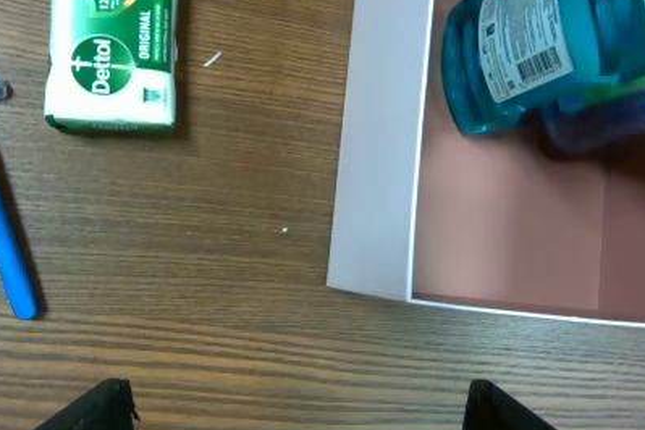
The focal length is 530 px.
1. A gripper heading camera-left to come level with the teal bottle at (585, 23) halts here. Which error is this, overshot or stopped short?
overshot
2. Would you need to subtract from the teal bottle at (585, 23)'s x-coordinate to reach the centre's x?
yes
